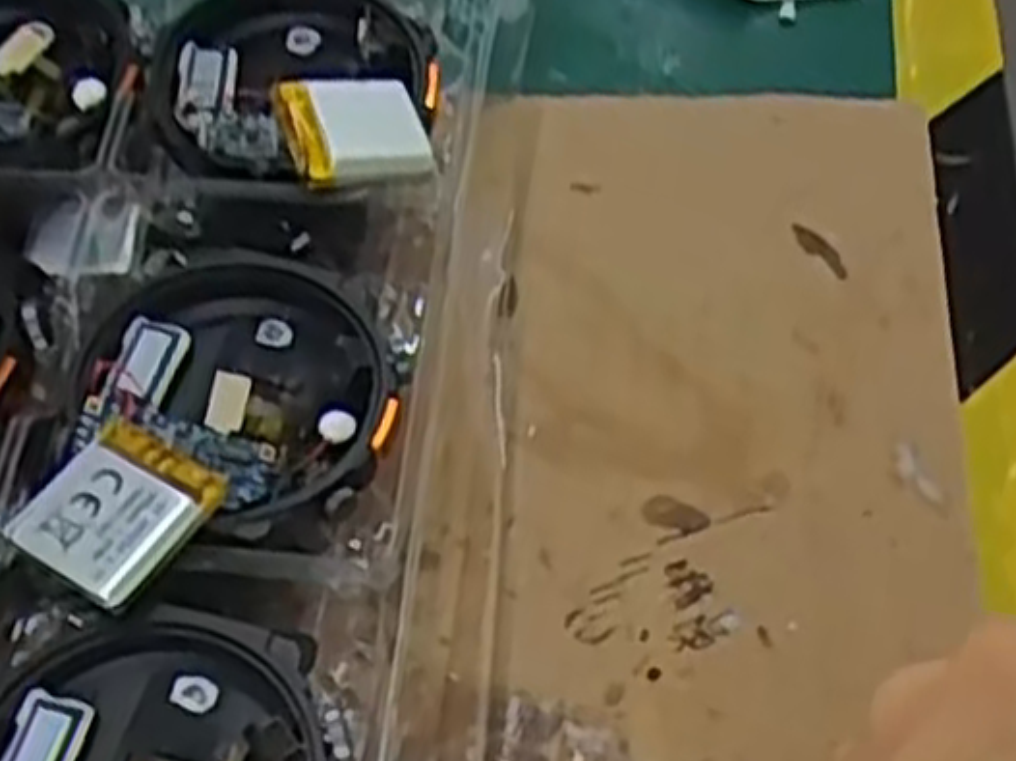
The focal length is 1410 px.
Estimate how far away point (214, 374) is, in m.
0.214
